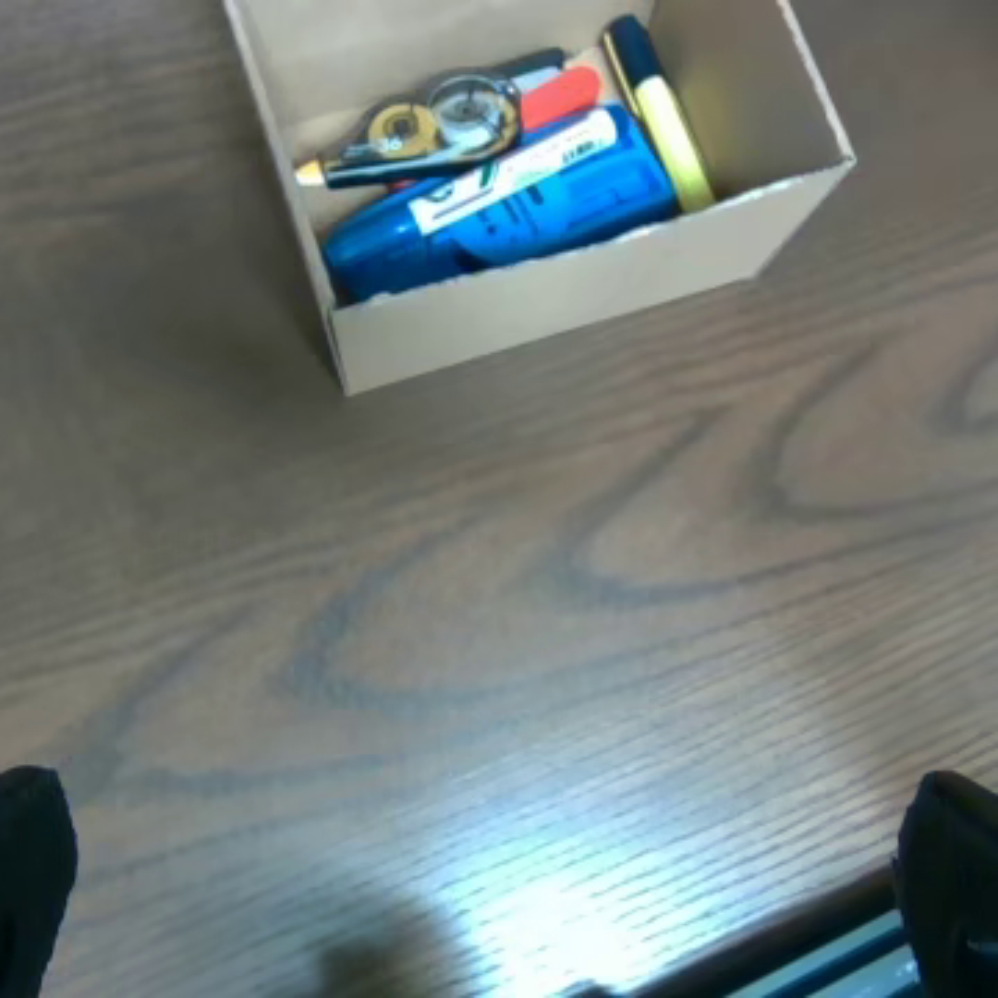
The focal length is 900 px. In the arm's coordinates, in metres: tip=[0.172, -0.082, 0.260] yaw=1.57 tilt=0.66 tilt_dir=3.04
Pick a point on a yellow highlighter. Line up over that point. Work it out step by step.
Yellow highlighter: pixel (633, 59)
Going straight down, the gripper lands at: (421, 717)
Gap right in the image ≈ 0.087 m
Gap up in the image ≈ 0.285 m
Image right, in the arm's axes = (cos(yaw), sin(yaw)) = (cos(1.57), sin(1.57)) = (0.001, 1.000)
Image up, in the arm's axes = (-sin(yaw), cos(yaw)) = (-1.000, 0.001)
Move = gap right × image right + gap up × image up = 0.087 × (0.001, 1.000) + 0.285 × (-1.000, 0.001) = (-0.285, 0.087) m
Target = tip + move = (0.172, -0.082) + (-0.285, 0.087) = (-0.113, 0.005) m
Distance to move = √((-0.285)² + 0.087²) = 0.298 m
Lined up already (within 0.02 m)? 0.298 ≥ 0.02, so no
